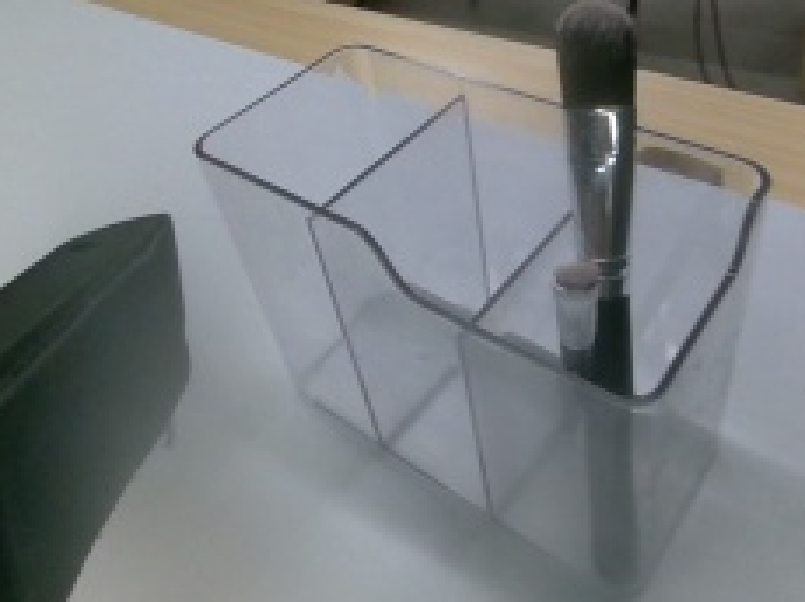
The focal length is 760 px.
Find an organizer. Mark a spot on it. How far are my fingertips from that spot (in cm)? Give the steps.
Where the fingertips would meet: pixel (538, 234), depth: about 11.2 cm
Organizer: pixel (390, 166), depth: about 19.0 cm
Forward = object depth - fingertip depth = 19.0 - 11.2 = 7.8 cm
Right of the fingertips: about -3.1 cm
Down from the fingertips: about -1.3 cm
Distance = sqrt(forward^2 + right^2 + down^2) = sqrt(7.8^2 + (-3.1)^2 + (-1.3)^2) = 8.5 cm
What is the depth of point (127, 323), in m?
0.07
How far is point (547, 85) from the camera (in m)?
0.43
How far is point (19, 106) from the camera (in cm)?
42.0
